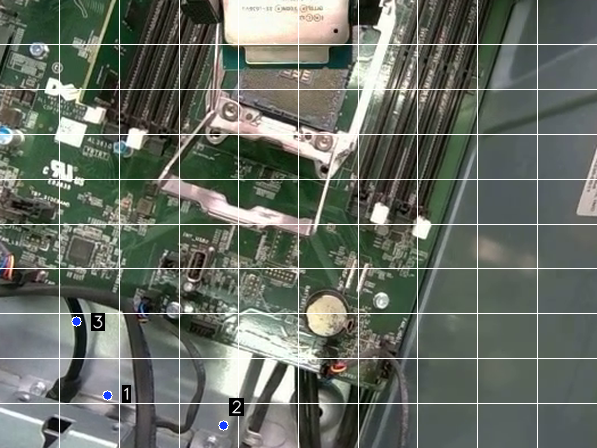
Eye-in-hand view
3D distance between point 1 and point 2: 6.2 centimeters
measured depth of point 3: 22.6 centimeters
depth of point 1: 24.1 centimeters
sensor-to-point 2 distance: 24.2 centimeters
